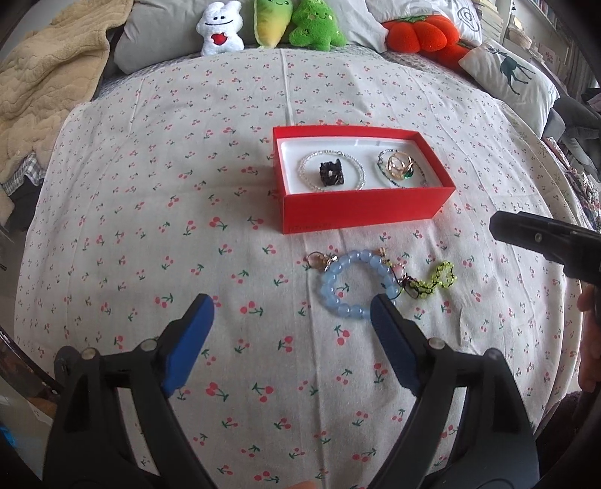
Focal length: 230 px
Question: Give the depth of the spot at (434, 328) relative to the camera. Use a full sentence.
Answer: Along the camera's viewing axis, the spot at (434, 328) is 16.8 centimeters out.

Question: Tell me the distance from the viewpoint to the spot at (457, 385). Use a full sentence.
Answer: In camera coordinates, the spot at (457, 385) has a depth of 5.2 centimeters.

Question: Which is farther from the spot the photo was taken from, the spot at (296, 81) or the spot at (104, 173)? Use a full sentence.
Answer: Comparing the spot at (104, 173) and the spot at (296, 81), the more distant object is the spot at (296, 81).

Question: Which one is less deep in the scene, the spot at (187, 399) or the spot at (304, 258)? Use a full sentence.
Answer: Looking at the spot at (187, 399) and the spot at (304, 258), what sits nearer the lens is the spot at (187, 399).

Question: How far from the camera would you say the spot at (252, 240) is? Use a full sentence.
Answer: Along the camera's viewing axis, the spot at (252, 240) is 20.8 centimeters out.

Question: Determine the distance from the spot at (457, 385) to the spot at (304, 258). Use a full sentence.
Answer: From the spot at (457, 385) to the spot at (304, 258) it is 16.4 centimeters.

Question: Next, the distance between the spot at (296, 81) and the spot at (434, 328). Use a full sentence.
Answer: The direct distance between the spot at (296, 81) and the spot at (434, 328) works out to 41.7 centimeters.

